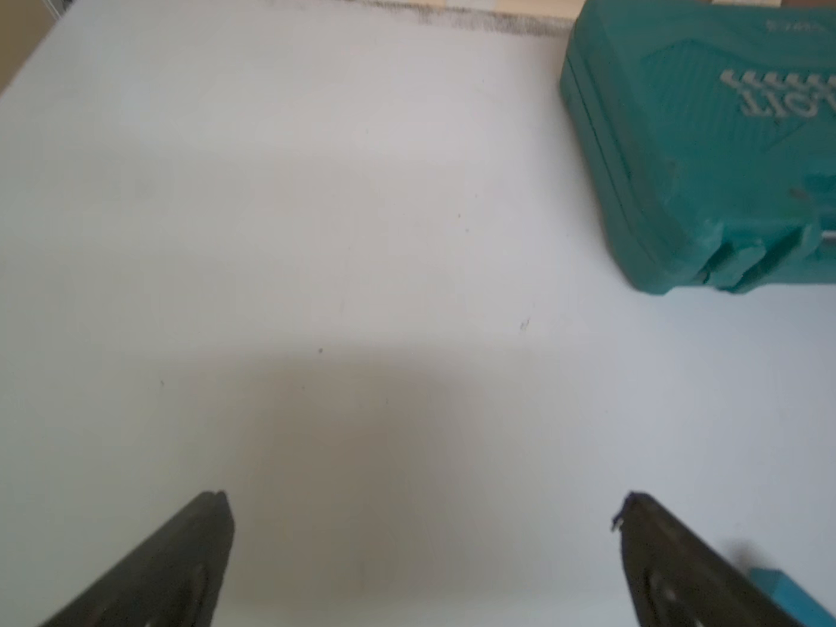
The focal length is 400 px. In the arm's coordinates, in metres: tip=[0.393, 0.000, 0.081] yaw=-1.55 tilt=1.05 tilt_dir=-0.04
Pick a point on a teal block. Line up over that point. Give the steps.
Teal block: at (801, 603)
Spot straight below the gripper: (409, 533)
Offset right in the image ≈ 0.141 m
Offset up in the image ≈ -0.022 m
Image right, in the arm's axes = (cos(yaw), sin(yaw)) = (cos(-1.55), sin(-1.55)) = (0.021, -1.000)
Image up, in the arm's axes = (-sin(yaw), cos(yaw)) = (1.000, 0.021)
Move = offset right × image right + offset up × image up = 0.141 × (0.021, -1.000) + (-0.022) × (1.000, 0.021) = (-0.019, -0.141) m
New position = tip + move = (0.393, 0.000) + (-0.019, -0.141) = (0.374, -0.141) m
Length of the move = √((-0.019)² + (-0.141)²) = 0.142 m
Lined up before moving (within 0.02 m)? 0.142 ≥ 0.02, so no
